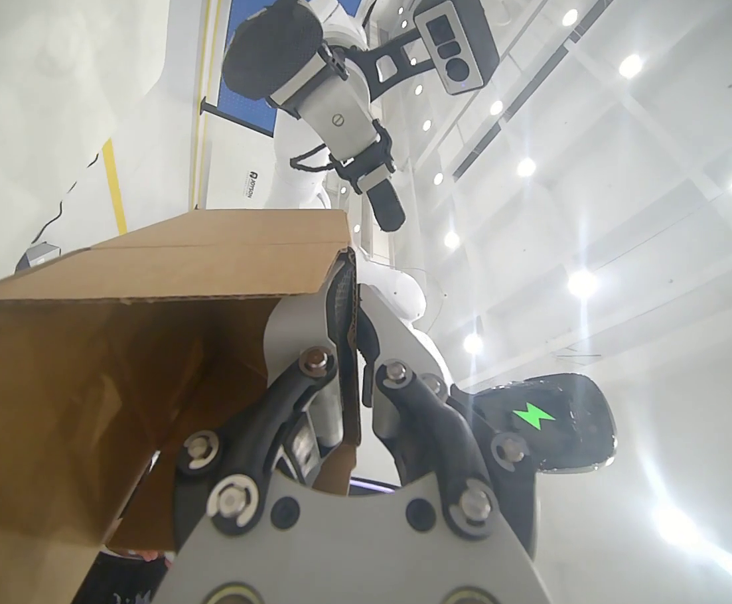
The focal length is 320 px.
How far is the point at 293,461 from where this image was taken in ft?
0.258

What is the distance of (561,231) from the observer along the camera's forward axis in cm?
444.9

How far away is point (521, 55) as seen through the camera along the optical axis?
15.984 feet

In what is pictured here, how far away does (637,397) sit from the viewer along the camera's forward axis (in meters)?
3.606

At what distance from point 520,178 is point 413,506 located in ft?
19.044

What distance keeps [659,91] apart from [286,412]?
554.1 centimetres

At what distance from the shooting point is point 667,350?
11.395 ft

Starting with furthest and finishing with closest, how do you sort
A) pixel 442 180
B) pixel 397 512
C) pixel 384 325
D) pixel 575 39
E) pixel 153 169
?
pixel 442 180 > pixel 575 39 > pixel 153 169 > pixel 384 325 > pixel 397 512

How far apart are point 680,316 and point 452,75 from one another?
4.734 meters

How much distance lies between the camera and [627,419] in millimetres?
3634

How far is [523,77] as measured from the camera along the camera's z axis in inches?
191.62

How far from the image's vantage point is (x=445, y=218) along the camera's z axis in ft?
19.794

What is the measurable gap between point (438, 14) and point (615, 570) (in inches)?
198.68

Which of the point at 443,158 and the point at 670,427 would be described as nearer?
the point at 670,427

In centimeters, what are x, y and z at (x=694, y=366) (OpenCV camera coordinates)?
(346.9, 68.8, 324.6)

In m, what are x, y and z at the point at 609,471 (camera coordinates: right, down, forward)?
(2.733, 1.902, 3.536)

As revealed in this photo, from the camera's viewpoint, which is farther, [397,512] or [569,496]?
[569,496]

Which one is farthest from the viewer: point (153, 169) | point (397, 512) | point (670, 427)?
point (670, 427)

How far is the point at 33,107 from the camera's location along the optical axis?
24.6 cm

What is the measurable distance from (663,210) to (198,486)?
5129 mm

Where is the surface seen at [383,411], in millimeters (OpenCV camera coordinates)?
(5, 29, 87)

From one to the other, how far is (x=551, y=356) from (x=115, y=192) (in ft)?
16.845

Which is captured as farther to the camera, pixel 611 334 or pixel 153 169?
pixel 611 334
